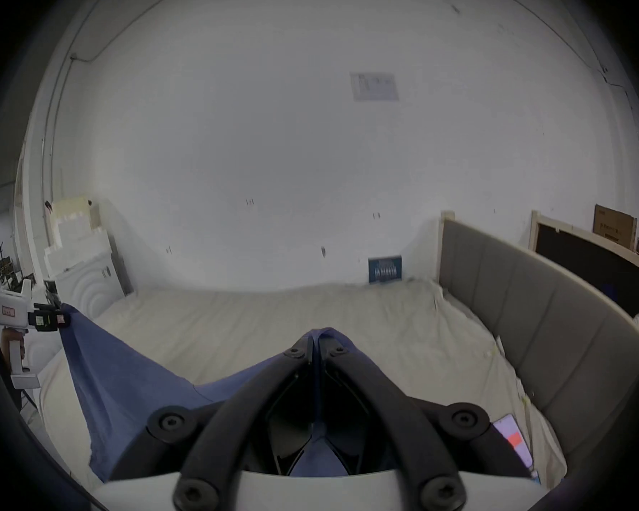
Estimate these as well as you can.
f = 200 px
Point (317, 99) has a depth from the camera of 76.5 centimeters.
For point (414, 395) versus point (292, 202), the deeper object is point (292, 202).
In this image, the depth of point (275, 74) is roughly 72.0 centimeters.
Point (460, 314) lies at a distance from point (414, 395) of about 35.5 centimeters.
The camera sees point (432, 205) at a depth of 89.3 centimeters.
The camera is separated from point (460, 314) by 58.7 centimeters.
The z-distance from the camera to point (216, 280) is 109.9 centimeters.
